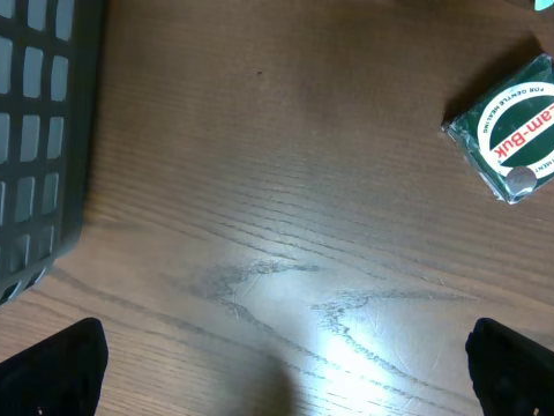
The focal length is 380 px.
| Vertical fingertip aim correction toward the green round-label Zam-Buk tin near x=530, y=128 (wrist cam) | up |
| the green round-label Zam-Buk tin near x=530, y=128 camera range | 21.4 cm |
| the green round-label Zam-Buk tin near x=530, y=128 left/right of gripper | right |
